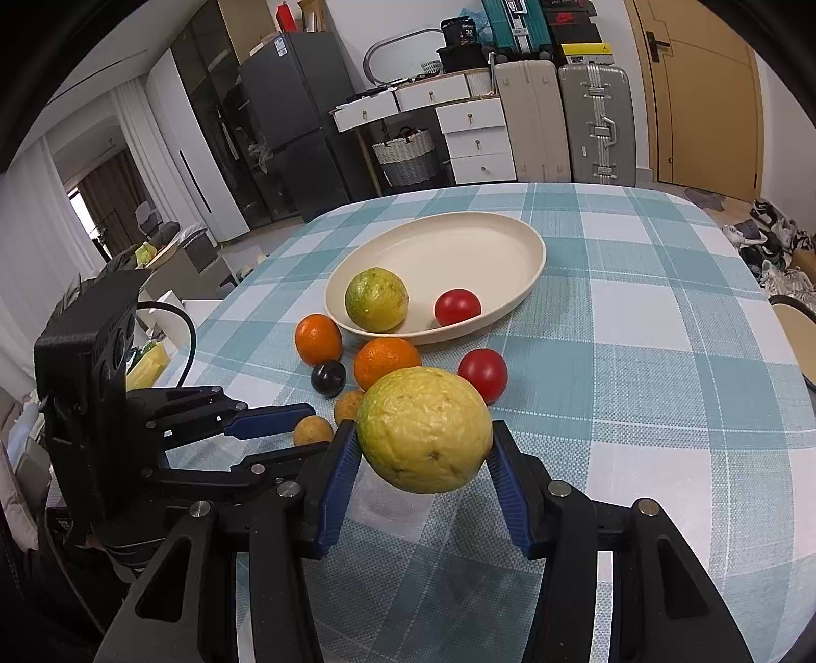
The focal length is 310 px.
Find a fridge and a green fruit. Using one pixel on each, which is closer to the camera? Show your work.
Fridge: at (307, 146), depth ≈ 160.4 cm
Green fruit: at (423, 422), depth ≈ 9.4 cm
Comparison: 9.4 < 160.4
Closer: green fruit
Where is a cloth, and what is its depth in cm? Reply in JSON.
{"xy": [656, 378], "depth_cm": 15.4}
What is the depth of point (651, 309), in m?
0.192
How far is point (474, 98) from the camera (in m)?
1.171
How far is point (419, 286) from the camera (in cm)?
27.9
